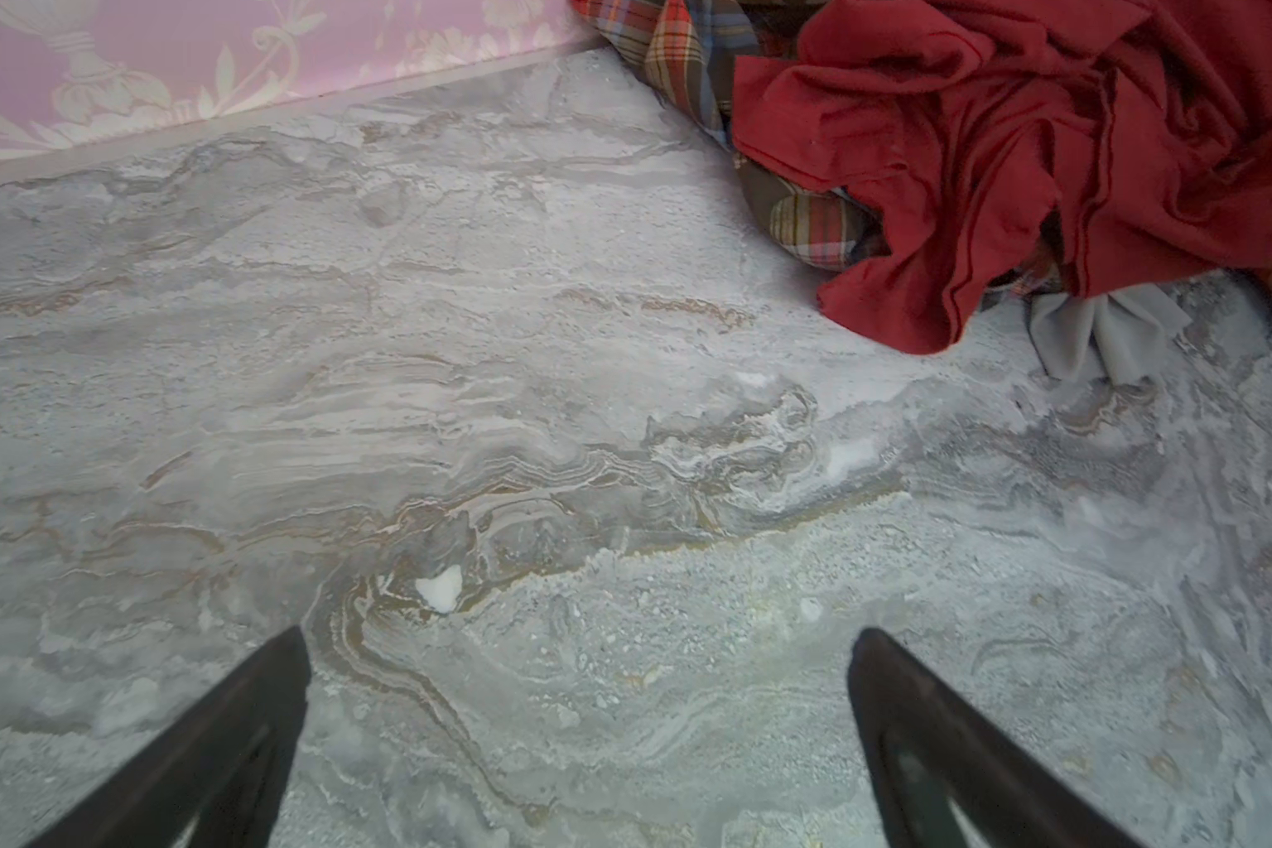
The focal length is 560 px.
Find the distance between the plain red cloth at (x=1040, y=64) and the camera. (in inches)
Maybe 12 in.
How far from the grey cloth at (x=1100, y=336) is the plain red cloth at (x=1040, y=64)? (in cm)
16 cm
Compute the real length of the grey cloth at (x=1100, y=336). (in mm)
Approximately 90 mm.
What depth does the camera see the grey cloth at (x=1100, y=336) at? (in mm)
Maybe 342 mm.
